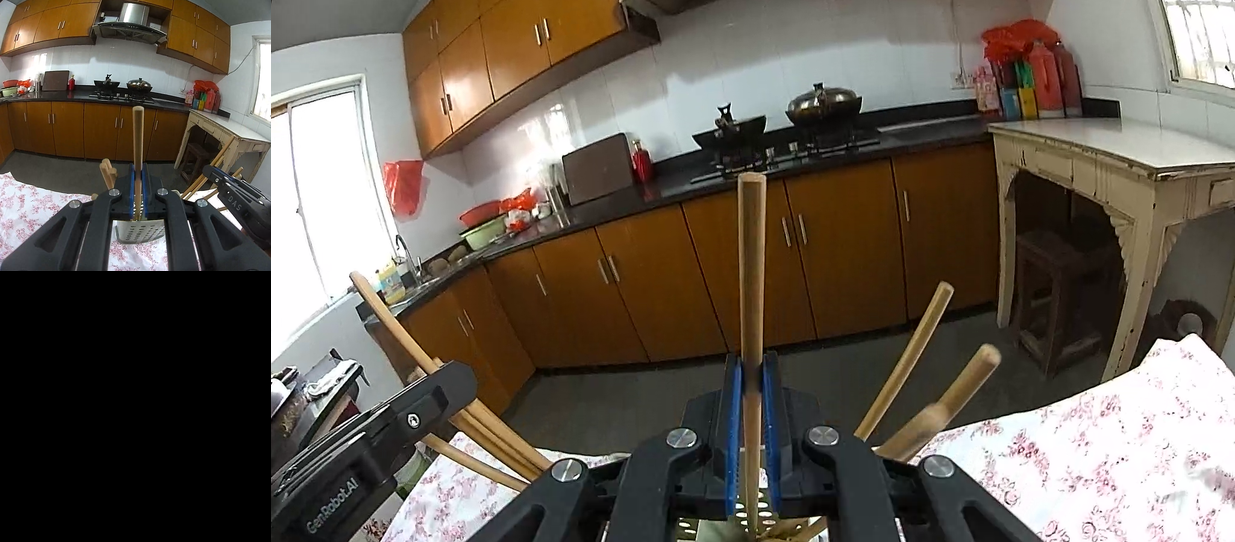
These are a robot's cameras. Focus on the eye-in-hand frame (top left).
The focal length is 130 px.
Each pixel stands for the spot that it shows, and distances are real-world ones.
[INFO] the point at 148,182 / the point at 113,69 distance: 1797 millimetres
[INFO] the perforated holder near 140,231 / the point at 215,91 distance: 2061 millimetres
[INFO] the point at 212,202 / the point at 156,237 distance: 285 millimetres
